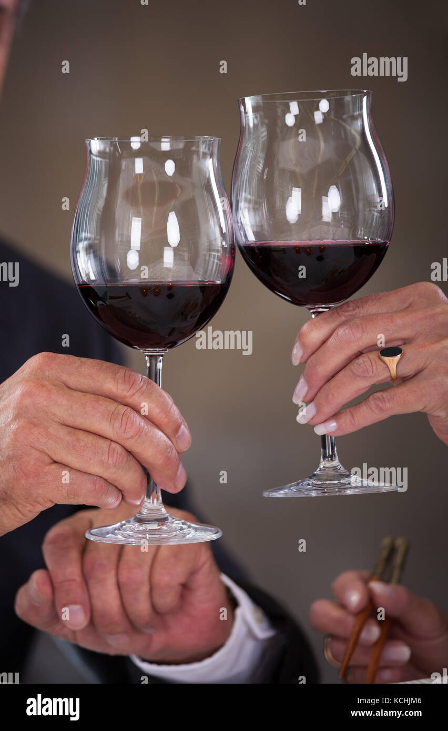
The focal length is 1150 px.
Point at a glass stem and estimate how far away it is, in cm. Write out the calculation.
Position in the image: (151, 487)
Opposite edges: (153, 354), (153, 519)
Size in the image = 519 − 354 = 165 px
Actual size ≈ 9.6 cm
Depth = focal length × actual size ÷ size in the image = 1150 × 9.6 ÷ 165 = 66.9 cm
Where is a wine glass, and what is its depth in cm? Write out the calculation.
Position in the image: (313, 219)
Opposite edges: (305, 93), (331, 493)
Size in the image = √((331 − 305)² + (493 − 93)²) = 401 px
Actual size ≈ 22.2 cm
Depth = focal length × actual size ÷ size in the image = 1150 × 22.2 ÷ 401 = 63.7 cm
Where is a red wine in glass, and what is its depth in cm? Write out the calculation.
Position in the image: (154, 309)
Opposite edges: (91, 312), (219, 307)
Size in the image = √((219 − 91)² + (312 − 307)²) = 128 px
Actual size ≈ 7.0 cm
Depth = focal length × actual size ÷ size in the image = 1150 × 7.0 ÷ 128 = 62.9 cm
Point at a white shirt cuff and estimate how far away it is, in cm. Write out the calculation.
Position in the image: (228, 654)
Opposite edges: (170, 682), (267, 619)
Size in the image = √((267 − 170)² + (682 − 619)²) = 116 px
Actual size ≈ 8.0 cm
Depth = focal length × actual size ÷ size in the image = 1150 × 8.0 ÷ 116 = 79.3 cm
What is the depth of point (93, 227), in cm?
61.4
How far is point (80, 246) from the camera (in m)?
0.625
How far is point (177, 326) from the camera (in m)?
0.640
